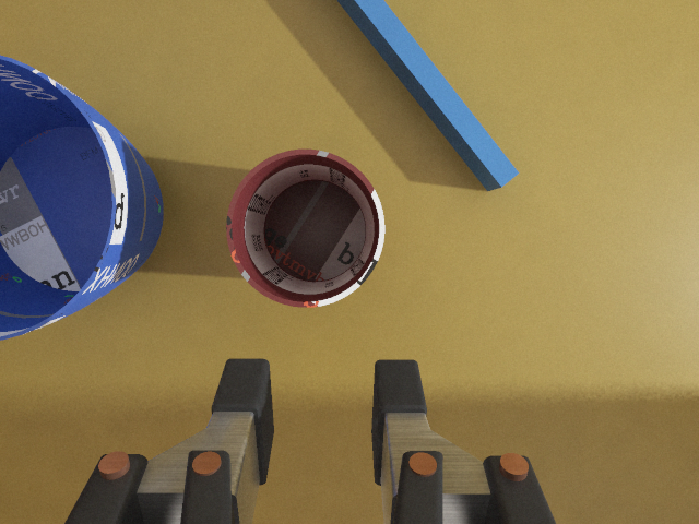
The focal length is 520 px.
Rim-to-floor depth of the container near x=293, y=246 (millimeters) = 69
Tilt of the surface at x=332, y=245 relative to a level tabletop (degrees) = 0
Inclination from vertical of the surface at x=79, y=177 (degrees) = 90
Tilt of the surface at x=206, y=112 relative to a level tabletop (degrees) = 0
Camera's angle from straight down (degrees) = 3
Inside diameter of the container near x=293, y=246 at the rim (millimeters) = 43
